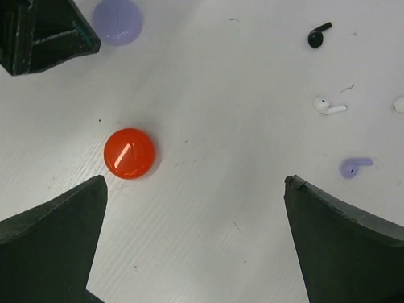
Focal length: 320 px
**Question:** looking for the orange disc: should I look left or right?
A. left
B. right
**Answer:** A

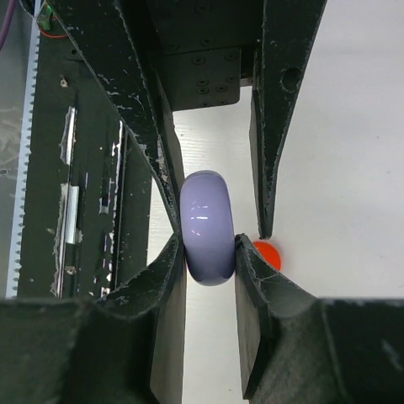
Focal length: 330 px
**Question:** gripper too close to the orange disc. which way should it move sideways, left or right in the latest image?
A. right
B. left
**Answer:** B

